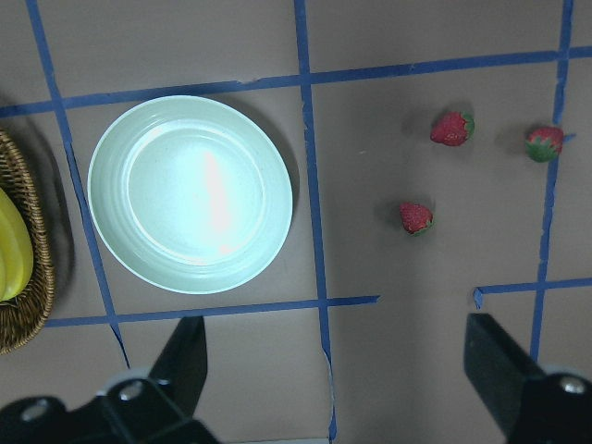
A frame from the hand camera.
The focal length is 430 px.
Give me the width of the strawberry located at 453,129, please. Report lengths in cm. 4
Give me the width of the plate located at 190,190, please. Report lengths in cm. 20
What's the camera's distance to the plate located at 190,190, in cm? 43
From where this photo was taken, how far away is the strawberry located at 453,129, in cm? 39
